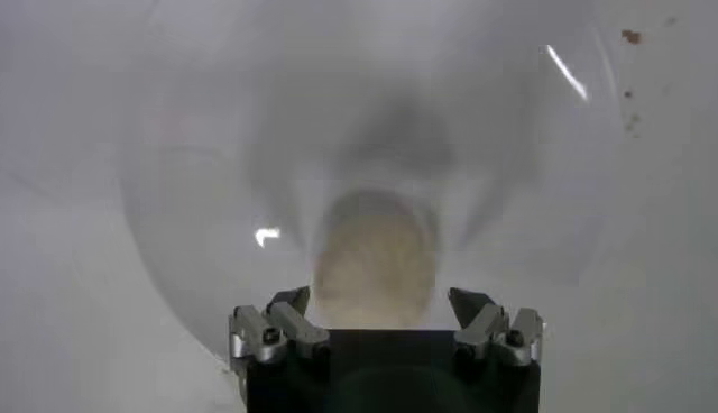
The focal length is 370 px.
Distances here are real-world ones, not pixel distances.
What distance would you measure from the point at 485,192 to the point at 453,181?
0.079 ft

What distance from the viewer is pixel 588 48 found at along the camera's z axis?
0.809 ft

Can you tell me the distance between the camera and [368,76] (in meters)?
0.239

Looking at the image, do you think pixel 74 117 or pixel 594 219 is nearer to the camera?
pixel 74 117

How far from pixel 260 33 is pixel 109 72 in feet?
0.326

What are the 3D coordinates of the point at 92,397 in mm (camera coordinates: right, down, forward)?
(-191, 134, 257)

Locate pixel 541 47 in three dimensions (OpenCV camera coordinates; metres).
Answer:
(0.118, -0.106, 0.241)

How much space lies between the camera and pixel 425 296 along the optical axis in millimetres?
261

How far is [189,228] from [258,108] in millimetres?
93

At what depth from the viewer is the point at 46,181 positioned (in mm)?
236

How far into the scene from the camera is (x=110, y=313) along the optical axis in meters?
0.250

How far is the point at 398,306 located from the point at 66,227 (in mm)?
229

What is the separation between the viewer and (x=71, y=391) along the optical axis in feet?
0.838

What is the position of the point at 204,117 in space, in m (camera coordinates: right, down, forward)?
(-0.101, -0.058, 0.234)

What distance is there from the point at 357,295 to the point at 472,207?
0.102m

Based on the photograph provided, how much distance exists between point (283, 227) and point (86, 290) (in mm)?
140

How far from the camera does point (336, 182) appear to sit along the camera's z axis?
248 mm

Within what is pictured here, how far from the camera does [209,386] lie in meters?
0.262

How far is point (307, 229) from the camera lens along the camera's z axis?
251 mm
